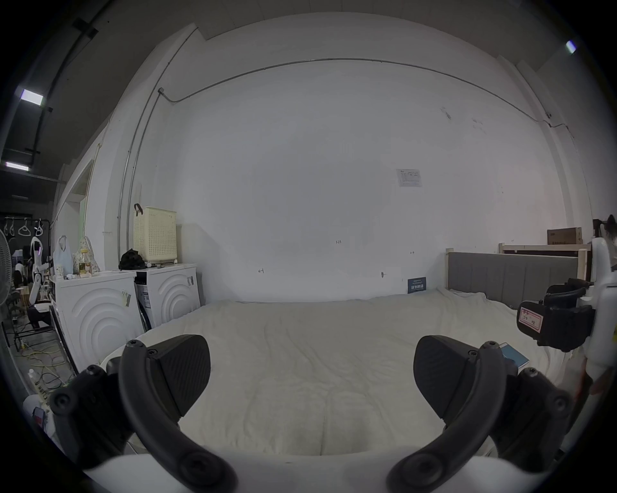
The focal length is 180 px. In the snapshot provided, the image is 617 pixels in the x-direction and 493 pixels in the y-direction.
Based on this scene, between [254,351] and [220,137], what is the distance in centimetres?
196.4

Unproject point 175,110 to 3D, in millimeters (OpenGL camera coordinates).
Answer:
(-1912, 1954, -1659)

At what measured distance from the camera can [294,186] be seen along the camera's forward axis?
1.46 meters

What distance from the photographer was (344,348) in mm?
657

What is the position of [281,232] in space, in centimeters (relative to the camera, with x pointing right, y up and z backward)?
(-22.1, 11.4, -146.6)

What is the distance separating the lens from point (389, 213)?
1.36 metres

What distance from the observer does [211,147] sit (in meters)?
1.57

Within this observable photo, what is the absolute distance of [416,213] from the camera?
52.51 inches

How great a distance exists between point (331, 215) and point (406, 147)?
96.9 cm

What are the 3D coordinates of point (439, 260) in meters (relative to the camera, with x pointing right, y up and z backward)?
(1.112, -0.116, -1.298)

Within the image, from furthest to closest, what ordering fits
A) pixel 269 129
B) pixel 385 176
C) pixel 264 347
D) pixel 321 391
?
pixel 269 129, pixel 385 176, pixel 264 347, pixel 321 391

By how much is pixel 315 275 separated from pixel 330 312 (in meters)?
0.39

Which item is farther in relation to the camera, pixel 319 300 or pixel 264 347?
pixel 319 300

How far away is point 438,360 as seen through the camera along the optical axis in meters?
0.06

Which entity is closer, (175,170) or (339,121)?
(339,121)

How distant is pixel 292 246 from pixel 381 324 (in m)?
0.89

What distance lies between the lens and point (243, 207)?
1.51 meters

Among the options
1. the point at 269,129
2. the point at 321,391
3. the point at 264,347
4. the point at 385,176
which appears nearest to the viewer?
the point at 321,391

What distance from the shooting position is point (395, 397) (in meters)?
0.35

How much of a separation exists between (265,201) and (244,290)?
0.80m

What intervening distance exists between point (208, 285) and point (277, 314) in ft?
2.87

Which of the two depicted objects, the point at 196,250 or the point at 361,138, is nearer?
the point at 361,138

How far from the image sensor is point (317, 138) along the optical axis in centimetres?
144.2
